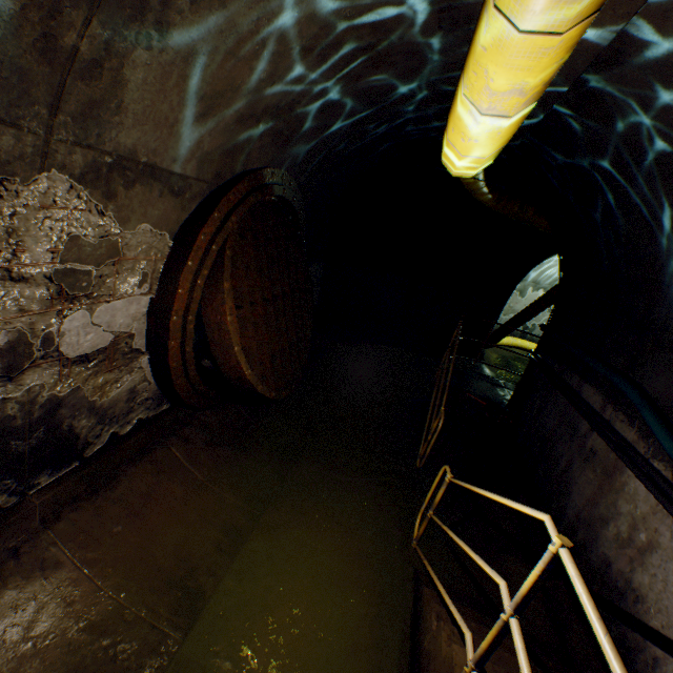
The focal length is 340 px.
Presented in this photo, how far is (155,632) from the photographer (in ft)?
8.14

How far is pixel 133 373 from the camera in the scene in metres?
3.13

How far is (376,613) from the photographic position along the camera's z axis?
320 centimetres

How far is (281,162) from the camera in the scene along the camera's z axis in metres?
3.73

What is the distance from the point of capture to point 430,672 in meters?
2.35

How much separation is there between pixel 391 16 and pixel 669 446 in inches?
150

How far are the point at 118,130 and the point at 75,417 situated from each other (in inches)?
84.4

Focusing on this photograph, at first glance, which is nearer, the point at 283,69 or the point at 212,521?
the point at 283,69

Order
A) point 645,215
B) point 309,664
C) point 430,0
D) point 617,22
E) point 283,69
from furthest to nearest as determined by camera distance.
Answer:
point 645,215 > point 309,664 > point 283,69 > point 430,0 > point 617,22

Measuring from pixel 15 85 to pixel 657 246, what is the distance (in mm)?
4803

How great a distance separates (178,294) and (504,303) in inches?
392

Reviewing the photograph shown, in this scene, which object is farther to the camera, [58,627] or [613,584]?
[613,584]

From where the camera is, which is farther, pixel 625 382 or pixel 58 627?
pixel 625 382

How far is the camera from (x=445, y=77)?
3246mm

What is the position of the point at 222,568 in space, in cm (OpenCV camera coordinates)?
(-103, 210, 304)

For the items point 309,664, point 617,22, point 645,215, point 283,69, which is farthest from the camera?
point 645,215

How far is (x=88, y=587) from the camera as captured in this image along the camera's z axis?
99.4 inches

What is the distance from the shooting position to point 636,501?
2.93 meters

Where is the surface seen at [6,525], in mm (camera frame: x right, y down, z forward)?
(-2283, 1307, 2330)

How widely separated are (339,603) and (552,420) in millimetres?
3614

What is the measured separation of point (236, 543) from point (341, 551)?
3.80 feet

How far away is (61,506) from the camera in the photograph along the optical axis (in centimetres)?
275

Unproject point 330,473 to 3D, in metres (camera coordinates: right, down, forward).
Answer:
(-0.08, 1.94, 4.75)
